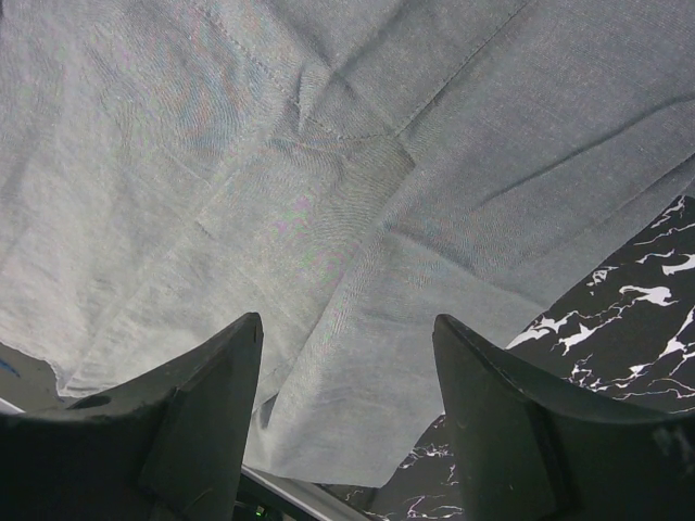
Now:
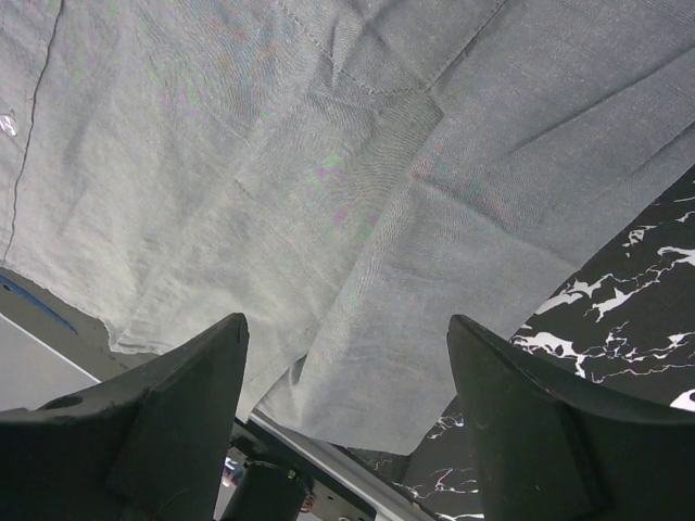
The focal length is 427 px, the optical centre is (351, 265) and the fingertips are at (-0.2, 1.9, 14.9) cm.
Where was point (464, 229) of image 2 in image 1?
[436, 275]
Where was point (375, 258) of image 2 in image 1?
[346, 306]
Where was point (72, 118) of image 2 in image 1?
[10, 155]
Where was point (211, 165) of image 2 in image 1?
[169, 206]
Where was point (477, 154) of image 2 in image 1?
[449, 205]
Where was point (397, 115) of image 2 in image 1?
[366, 160]
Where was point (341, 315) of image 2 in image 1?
[312, 360]
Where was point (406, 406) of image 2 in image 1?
[378, 441]
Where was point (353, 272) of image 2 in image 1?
[323, 318]
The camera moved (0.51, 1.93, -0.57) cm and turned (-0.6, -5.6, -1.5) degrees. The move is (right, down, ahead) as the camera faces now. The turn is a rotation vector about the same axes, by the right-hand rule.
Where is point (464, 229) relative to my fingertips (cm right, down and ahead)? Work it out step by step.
Match in image 1: (436, 275)
Lens distortion: small
Corrected for the turn = (436, 275) rotated by (0.6, 5.6, 1.5) degrees = (480, 274)
Shift in y = 274 - 229 = 45 px
Pixels from centre = 274 - 265 = 9 px
Depth = (focal length · move down - pixels from centre · move ahead) / shift = (427 · 1.93 - 9 · (-0.57)) / 45 = (824.11 - (-5.13)) / 45 = 829.24 / 45 = 18.4 cm
Right of the camera = (x - centre x) · depth / focal length = (464 - 351) · 18.4 / 427 = 4.9 cm
Down from the camera = (y - centre y) · depth / focal length = (229 - 265) · 18.4 / 427 = -1.6 cm
From the fingertips = (right, down, depth) - fingertips = (4.9, -1.6, 18.4) - (-0.2, 1.9, 14.9) = (5.1, -3.5, 3.5) cm
Between the fingers? no
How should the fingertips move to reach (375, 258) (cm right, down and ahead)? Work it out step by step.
Match in image 1: (346, 306)
Lens distortion: small
Corrected for the turn = (346, 306) rotated by (0.6, 5.6, 1.5) degrees = (387, 302)
Shift in y = 302 - 258 = 44 px
Pixels from centre = 302 - 265 = 37 px
Depth = (focal length · move down - pixels from centre · move ahead) / shift = (427 · 1.93 - 37 · (-0.57)) / 44 = (824.11 - (-21.09)) / 44 = 845.2 / 44 = 19.2 cm
Right of the camera = (x - centre x) · depth / focal length = (375 - 351) · 19.2 / 427 = 1.1 cm
Down from the camera = (y - centre y) · depth / focal length = (258 - 265) · 19.2 / 427 = -0.3 cm
From the fingertips = (right, down, depth) - fingertips = (1.1, -0.3, 19.2) - (-0.2, 1.9, 14.9) = (1.3, -2.2, 4.3) cm
Between the fingers? no
